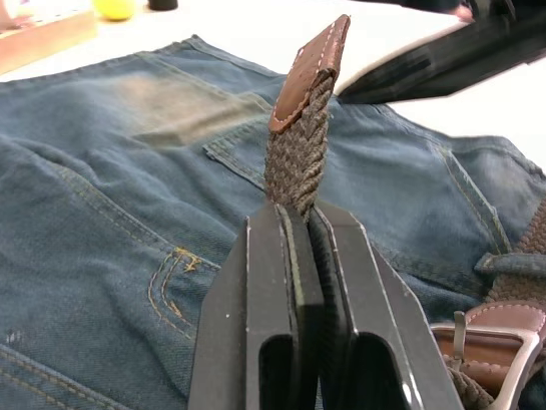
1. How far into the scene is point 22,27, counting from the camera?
43.5 cm
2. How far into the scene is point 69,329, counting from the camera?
17.4 cm
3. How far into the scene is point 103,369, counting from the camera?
16.1 cm
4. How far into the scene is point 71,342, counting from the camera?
16.9 cm
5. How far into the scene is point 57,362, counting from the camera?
16.2 cm
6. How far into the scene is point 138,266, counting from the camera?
20.0 cm
